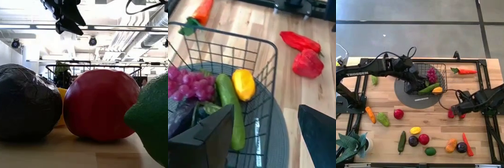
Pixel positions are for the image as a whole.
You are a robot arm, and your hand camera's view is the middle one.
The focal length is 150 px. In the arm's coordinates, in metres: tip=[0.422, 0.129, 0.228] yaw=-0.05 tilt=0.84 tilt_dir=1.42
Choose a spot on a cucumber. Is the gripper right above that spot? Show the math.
Cucumber: pixel (238, 126)
Going straight down, the gripper lands at: (249, 146)
Gap right in the image ~ -0.023 m
Gap up in the image ~ 0.033 m
Image right, in the arm's axes = (cos(yaw), sin(yaw)) = (cos(-0.05), sin(-0.05)) = (0.999, -0.050)
Image up, in the arm's axes = (-sin(yaw), cos(yaw)) = (0.050, 0.999)
Move = gap right * image right + gap up * image up = -0.023 * (0.999, -0.050) + 0.033 * (0.050, 0.999) = (-0.021, 0.034) m
Target = tip + move = (0.422, 0.129) + (-0.021, 0.034) = (0.401, 0.163) m
Distance to move = sqrt((-0.021)**2 + 0.034**2) = 0.040 m
Lined up (within 0.02 m)? 0.040 >= 0.02, so no
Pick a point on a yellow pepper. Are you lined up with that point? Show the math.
Yellow pepper: pixel (244, 84)
Going straight down, the gripper lands at: (249, 146)
Gap right in the image ~ -0.015 m
Gap up in the image ~ 0.118 m
Image right, in the arm's axes = (cos(yaw), sin(yaw)) = (cos(-0.05), sin(-0.05)) = (0.999, -0.050)
Image up, in the arm's axes = (-sin(yaw), cos(yaw)) = (0.050, 0.999)
Move = gap right * image right + gap up * image up = -0.015 * (0.999, -0.050) + 0.118 * (0.050, 0.999) = (-0.009, 0.119) m
Target = tip + move = (0.422, 0.129) + (-0.009, 0.119) = (0.413, 0.248) m
Distance to move = sqrt((-0.009)**2 + 0.119**2) = 0.119 m
Lined up (within 0.02 m)? 0.119 >= 0.02, so no
